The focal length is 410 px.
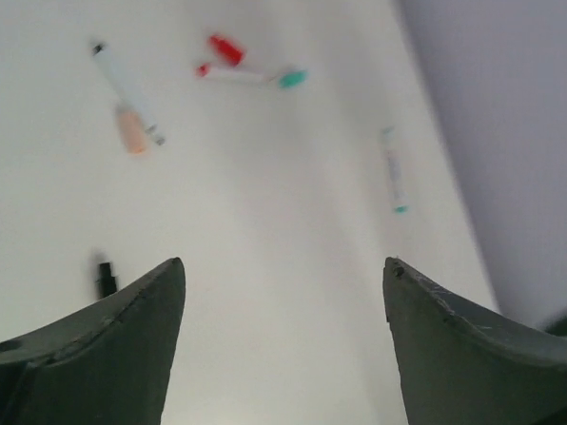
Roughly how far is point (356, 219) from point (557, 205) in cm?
34.8

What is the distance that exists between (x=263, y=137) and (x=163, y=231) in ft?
0.47

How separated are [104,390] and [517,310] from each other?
75.2 centimetres

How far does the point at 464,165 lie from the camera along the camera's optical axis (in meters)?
0.67

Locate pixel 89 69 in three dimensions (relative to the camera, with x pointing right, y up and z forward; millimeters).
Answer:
(-146, 107, 308)

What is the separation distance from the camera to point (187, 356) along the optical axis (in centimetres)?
31.2

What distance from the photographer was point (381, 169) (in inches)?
20.26

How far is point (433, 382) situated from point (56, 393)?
0.258 ft

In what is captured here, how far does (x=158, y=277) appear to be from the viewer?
12.1 centimetres

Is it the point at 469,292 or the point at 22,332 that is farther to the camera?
the point at 469,292

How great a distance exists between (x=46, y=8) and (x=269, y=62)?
0.677ft

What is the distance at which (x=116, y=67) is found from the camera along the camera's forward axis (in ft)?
1.05

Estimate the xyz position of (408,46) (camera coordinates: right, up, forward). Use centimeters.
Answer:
(19.1, 25.4, 62.1)

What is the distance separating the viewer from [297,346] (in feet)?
1.25

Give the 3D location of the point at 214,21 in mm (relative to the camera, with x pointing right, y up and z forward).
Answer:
(-66, 184, 394)

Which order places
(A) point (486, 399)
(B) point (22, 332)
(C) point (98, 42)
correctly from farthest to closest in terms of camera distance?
(C) point (98, 42), (B) point (22, 332), (A) point (486, 399)

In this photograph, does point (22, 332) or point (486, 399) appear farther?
point (22, 332)

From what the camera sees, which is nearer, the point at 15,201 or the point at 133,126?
the point at 15,201

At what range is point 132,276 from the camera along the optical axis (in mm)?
298

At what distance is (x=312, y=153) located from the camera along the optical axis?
443mm

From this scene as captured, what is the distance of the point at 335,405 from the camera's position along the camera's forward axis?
394 millimetres

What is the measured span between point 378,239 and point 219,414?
26.5 cm

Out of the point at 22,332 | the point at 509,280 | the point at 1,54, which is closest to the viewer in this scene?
the point at 22,332
